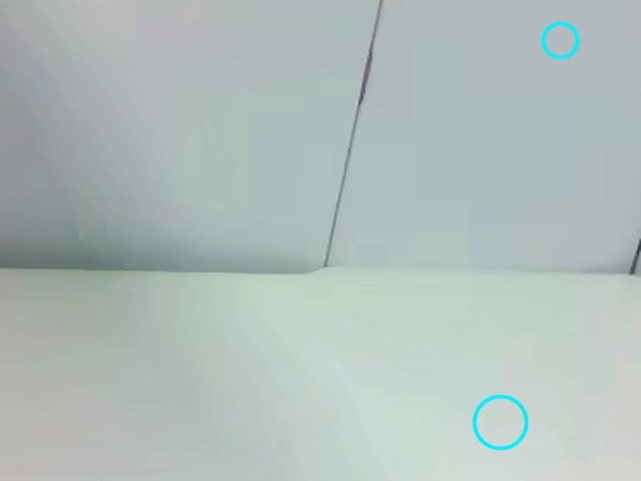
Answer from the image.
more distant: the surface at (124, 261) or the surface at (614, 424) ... The surface at (124, 261).
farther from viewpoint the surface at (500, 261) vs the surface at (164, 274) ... The surface at (500, 261).
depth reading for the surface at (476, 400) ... 74 centimetres.
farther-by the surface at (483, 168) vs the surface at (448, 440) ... 34 centimetres.
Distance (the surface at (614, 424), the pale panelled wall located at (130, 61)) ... 45 centimetres.
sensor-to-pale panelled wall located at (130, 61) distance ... 82 centimetres.
